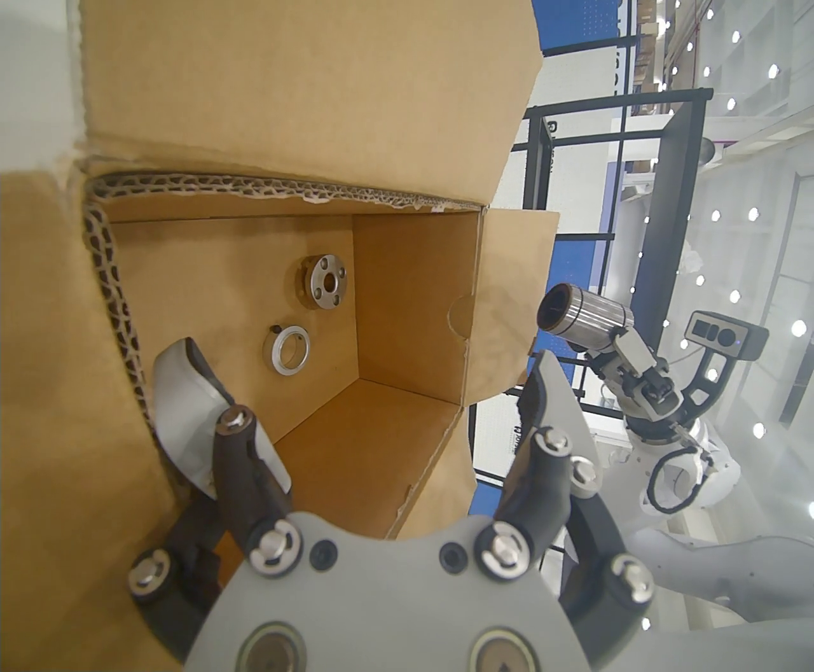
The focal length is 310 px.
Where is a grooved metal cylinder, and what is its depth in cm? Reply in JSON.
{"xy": [575, 314], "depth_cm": 27.8}
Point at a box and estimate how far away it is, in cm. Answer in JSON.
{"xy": [252, 139], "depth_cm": 6.5}
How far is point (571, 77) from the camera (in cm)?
224.0
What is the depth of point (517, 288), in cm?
33.2
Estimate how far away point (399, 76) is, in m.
0.096
